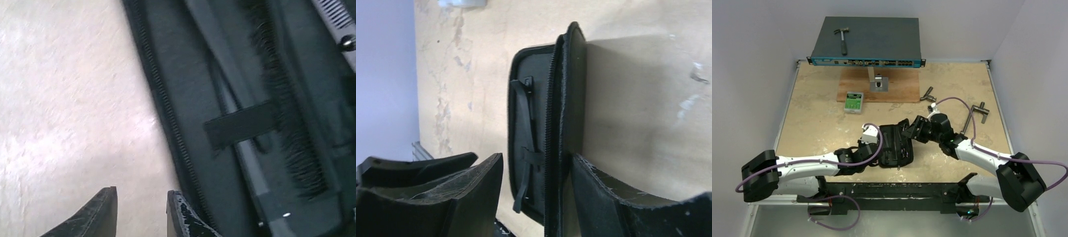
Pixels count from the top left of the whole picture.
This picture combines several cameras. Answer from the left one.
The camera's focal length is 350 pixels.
Query: The long black comb at (289, 134) — how far ahead of the fingertips along the approach axis?
[A] 0.087 m
[B] 0.051 m
Result: B
Query: Is 0.07 m more than the distance from the fingertips to the slim black clip at (211, 34)?
[A] No
[B] Yes
Result: A
Query: Figure out whether the long black comb at (289, 134) lies left or right of the hand.
[A] right
[B] left
Result: A
